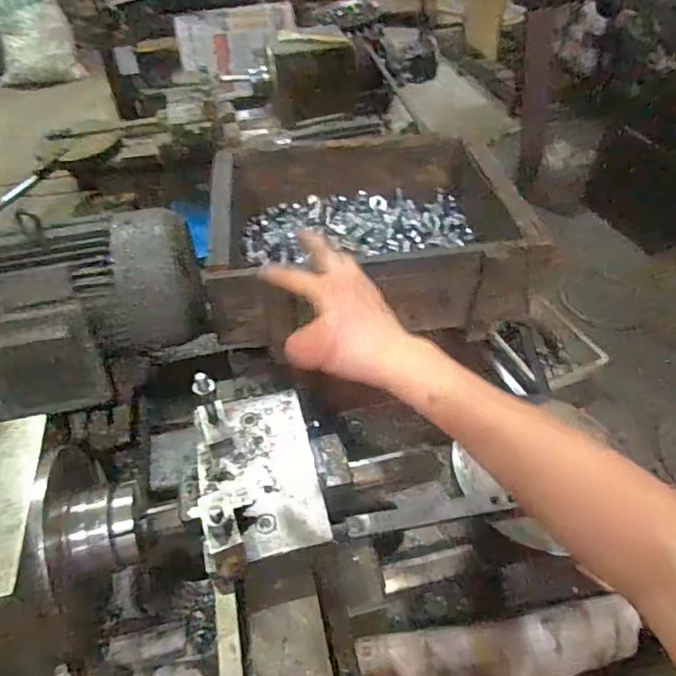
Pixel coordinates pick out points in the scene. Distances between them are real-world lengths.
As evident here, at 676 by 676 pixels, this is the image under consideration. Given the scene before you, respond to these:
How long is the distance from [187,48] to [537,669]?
272.5 centimetres

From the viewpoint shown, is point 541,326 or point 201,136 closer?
point 541,326

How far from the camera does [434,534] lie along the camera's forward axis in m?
0.598

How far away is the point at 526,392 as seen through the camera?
86.1cm

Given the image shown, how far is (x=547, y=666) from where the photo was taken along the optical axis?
1.927 feet

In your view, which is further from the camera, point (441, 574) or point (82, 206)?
point (82, 206)

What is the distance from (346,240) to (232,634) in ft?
1.553

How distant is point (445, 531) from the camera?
59.7 cm

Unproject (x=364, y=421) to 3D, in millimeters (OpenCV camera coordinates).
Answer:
(39, 123, 807)

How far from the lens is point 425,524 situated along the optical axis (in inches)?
23.79

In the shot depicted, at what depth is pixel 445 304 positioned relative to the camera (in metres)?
0.676

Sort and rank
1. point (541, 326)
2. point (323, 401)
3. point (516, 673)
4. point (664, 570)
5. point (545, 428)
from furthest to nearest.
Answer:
1. point (541, 326)
2. point (323, 401)
3. point (516, 673)
4. point (545, 428)
5. point (664, 570)

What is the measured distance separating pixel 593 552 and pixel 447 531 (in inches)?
10.50

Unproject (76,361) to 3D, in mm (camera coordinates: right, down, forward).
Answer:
(-328, 29, 680)

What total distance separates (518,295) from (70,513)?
0.541 metres

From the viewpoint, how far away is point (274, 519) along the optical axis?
507mm

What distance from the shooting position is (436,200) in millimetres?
871

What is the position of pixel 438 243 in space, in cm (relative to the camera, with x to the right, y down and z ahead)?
(13.9, -13.0, 74.5)

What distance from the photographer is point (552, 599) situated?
0.601 meters

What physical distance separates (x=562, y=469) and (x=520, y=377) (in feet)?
1.776

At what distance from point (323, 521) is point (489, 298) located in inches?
13.40

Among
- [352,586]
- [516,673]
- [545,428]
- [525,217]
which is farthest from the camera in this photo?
[525,217]

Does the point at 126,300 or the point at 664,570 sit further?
the point at 126,300
